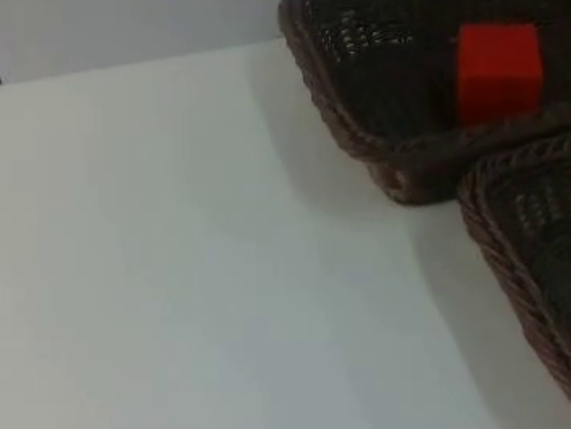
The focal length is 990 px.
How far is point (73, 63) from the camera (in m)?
0.726
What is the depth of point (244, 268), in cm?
59.6
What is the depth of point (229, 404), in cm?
53.1
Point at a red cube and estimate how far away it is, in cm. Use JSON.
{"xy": [499, 54], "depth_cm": 61.1}
